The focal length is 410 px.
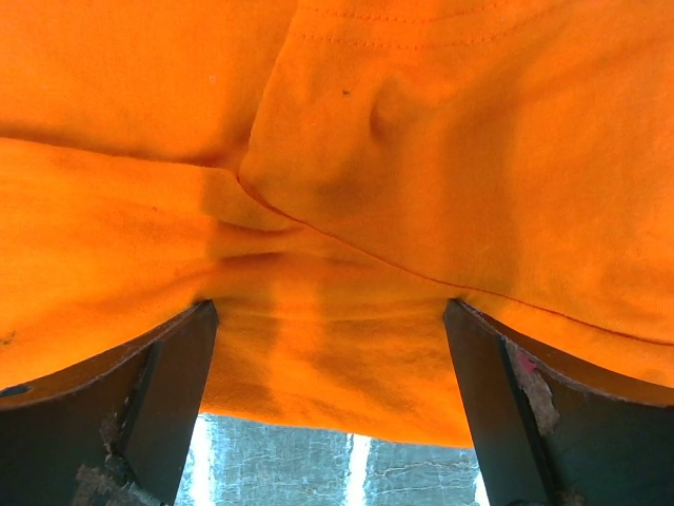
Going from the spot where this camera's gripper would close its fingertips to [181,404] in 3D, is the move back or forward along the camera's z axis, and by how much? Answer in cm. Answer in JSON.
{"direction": "back", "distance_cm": 3.2}

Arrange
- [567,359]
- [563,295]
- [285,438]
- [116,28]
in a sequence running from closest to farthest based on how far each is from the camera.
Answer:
[567,359] → [116,28] → [563,295] → [285,438]

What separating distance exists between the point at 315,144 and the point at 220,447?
0.131m

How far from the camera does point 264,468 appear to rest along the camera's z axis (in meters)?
0.176

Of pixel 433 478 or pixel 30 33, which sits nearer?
pixel 30 33

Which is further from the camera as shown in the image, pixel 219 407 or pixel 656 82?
pixel 219 407

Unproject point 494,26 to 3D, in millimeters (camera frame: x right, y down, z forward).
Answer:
(47, -67, 121)

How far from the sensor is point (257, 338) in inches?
6.03

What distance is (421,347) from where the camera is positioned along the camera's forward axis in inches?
6.00

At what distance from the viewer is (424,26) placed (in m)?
0.121

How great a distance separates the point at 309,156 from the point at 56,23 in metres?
0.084

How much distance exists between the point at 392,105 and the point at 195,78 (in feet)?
0.201

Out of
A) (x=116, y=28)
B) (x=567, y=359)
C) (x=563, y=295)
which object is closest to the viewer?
(x=567, y=359)

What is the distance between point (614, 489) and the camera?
64mm

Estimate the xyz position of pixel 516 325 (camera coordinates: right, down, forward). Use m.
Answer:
(0.066, 0.026, 0.149)

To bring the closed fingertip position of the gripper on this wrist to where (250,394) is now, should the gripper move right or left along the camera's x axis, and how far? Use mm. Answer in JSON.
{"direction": "left", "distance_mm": 31}

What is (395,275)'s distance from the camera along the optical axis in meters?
0.142

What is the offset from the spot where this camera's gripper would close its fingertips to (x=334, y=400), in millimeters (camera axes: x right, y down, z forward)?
(2, 36, 10)

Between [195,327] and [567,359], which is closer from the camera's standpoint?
[567,359]

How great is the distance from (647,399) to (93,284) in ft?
0.516

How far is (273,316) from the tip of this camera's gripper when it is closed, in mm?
21

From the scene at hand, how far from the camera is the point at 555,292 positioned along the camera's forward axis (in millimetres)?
144

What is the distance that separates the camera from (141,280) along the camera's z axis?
5.67 inches

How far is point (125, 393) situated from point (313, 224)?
75 millimetres

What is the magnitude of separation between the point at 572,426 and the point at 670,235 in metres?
0.102

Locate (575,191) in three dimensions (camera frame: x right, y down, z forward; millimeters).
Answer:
(79, -21, 135)

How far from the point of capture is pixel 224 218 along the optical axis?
0.136 metres
